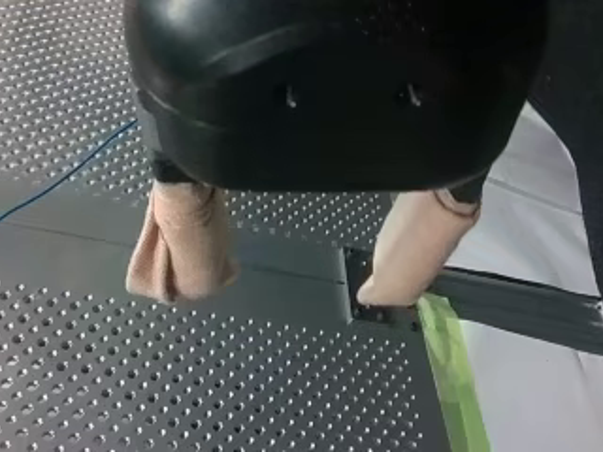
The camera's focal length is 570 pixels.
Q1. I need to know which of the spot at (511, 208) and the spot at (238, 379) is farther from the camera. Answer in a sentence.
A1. Of the spot at (511, 208) and the spot at (238, 379), the one with the larger depth is the spot at (511, 208).

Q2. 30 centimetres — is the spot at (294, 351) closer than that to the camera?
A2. no

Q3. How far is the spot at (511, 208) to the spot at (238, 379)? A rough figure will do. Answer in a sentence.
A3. The spot at (511, 208) and the spot at (238, 379) sit about 54 centimetres from each other.

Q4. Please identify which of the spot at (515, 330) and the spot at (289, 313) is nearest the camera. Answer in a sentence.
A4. Between the spot at (515, 330) and the spot at (289, 313), the one that comes first in depth is the spot at (289, 313).

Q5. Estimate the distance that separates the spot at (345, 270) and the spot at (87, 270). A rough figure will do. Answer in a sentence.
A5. From the spot at (345, 270) to the spot at (87, 270) it is 29 centimetres.

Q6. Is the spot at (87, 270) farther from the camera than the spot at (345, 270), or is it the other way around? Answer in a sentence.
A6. Between the spot at (87, 270) and the spot at (345, 270), the more distant from the lens is the spot at (345, 270).

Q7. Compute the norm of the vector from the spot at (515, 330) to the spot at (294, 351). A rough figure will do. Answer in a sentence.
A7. The actual distance between the spot at (515, 330) and the spot at (294, 351) is close to 31 centimetres.

